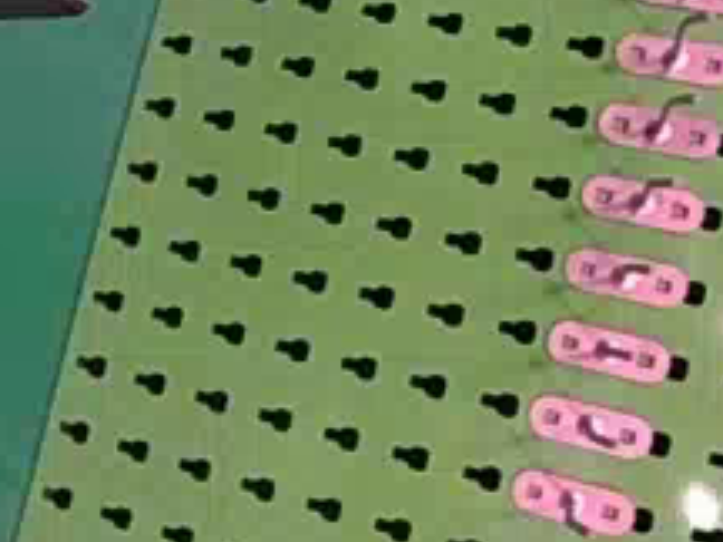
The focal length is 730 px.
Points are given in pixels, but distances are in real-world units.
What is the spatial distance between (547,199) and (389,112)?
147mm

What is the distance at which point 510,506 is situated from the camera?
52.8cm

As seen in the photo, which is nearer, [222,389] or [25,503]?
[222,389]

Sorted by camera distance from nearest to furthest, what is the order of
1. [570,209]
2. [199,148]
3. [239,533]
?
[570,209], [239,533], [199,148]

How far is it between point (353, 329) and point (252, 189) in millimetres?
147

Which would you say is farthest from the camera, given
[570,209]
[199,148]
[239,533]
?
[199,148]

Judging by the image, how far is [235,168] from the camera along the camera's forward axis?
2.049 ft

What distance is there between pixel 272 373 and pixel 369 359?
0.079 m

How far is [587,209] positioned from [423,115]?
152 mm

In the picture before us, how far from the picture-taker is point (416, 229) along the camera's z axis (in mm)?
574

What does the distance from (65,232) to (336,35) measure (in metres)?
0.276

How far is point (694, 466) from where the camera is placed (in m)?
0.495

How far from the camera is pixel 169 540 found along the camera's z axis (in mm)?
601

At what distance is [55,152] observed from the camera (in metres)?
0.588

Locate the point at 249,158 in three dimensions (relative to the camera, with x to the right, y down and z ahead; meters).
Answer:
(-0.092, -0.094, 0.622)

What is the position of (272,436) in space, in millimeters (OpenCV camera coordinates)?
(-69, 133, 586)

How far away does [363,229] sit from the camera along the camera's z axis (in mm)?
587

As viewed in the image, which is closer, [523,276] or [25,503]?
[523,276]

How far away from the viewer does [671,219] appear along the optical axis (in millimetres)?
521

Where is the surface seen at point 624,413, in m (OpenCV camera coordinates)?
(0.193, 0.105, 0.512)

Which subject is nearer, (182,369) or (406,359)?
(406,359)

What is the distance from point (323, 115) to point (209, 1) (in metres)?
0.152

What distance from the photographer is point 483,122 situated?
0.571 metres
